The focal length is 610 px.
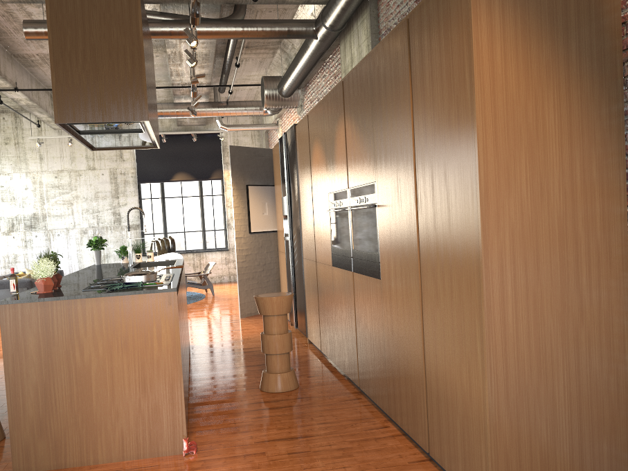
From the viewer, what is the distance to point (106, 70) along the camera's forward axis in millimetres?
4488

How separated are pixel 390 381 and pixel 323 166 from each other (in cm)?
280

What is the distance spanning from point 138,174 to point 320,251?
11831 millimetres

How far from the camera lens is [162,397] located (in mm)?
4534

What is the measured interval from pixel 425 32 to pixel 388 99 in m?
0.79

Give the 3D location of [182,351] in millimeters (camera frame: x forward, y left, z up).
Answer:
(4936, 1068, -941)

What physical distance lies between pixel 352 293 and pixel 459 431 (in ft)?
7.97

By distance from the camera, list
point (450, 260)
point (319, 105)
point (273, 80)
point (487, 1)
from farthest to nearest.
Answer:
1. point (273, 80)
2. point (319, 105)
3. point (450, 260)
4. point (487, 1)

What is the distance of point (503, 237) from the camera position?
325 centimetres

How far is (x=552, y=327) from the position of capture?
3.31 m

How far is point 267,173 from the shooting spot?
464 inches

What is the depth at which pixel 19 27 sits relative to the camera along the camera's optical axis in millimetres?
10479

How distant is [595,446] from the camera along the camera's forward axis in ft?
11.1

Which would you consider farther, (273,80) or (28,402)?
(273,80)

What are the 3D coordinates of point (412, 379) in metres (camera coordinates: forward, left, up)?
(4.39, -0.70, -1.04)

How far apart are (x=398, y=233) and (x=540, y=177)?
138 centimetres

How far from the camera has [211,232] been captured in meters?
18.3

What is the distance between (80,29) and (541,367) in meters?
3.82

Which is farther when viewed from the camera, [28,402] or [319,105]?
[319,105]

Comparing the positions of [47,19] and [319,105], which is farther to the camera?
[319,105]

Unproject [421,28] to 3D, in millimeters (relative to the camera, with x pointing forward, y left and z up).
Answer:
(3864, -665, 1282)

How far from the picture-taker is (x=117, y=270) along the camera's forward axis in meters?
6.98

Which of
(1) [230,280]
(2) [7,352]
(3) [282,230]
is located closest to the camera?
(2) [7,352]
